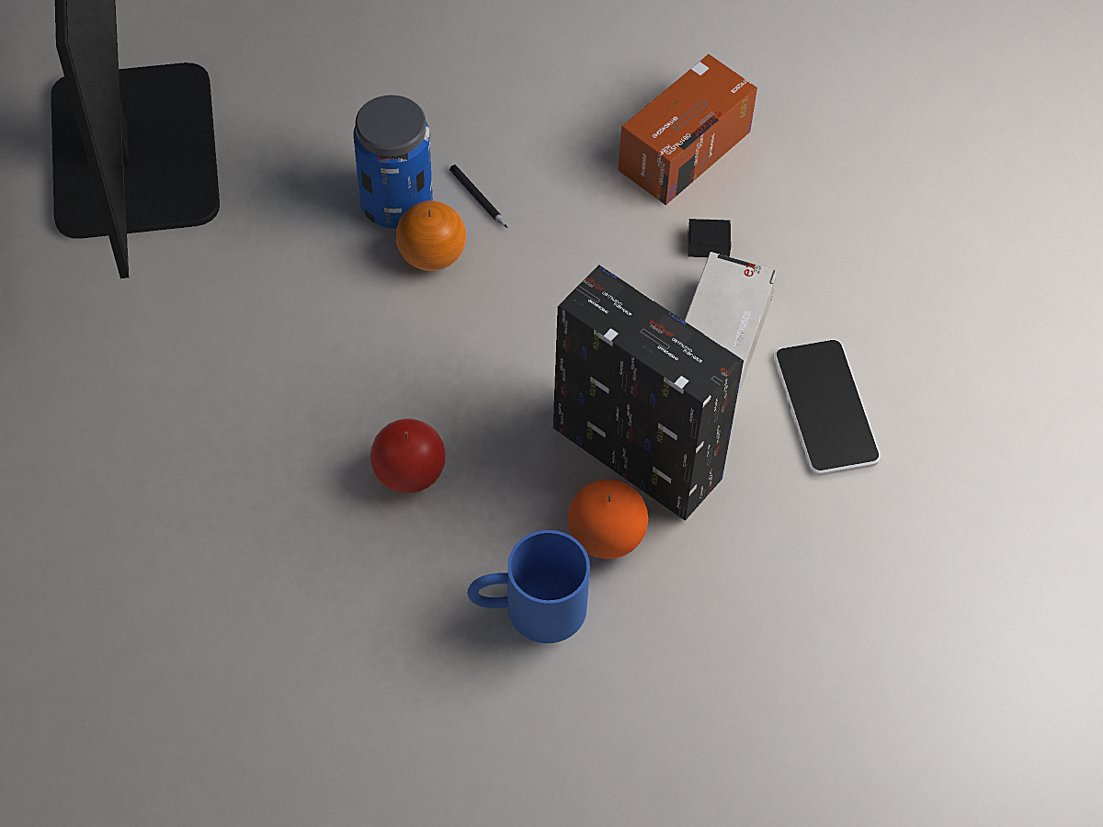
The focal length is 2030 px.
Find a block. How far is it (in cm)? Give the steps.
Location: (709, 237)
Endpoints: (687, 237), (730, 237)
Apparent size = 730 − 687 = 43 px
True size ≈ 4.3 cm
Distance from the camera = focal length × true size ÷ apparent size = 2030 × 4.3 ÷ 43 = 203.0 cm
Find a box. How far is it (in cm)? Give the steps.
Location: (687, 129)
Endpoints: (630, 177), (743, 78)
Apparent size = √((743 − 630)² + (177 − 78)²) = 150 px
True size ≈ 15.7 cm
Distance from the camera = focal length × true size ÷ apparent size = 2030 × 15.7 ÷ 150 = 212.5 cm
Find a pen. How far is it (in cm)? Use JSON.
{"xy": [477, 194], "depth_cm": 212.8}
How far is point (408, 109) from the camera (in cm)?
202.5
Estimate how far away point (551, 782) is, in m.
1.796
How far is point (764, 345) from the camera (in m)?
2.045
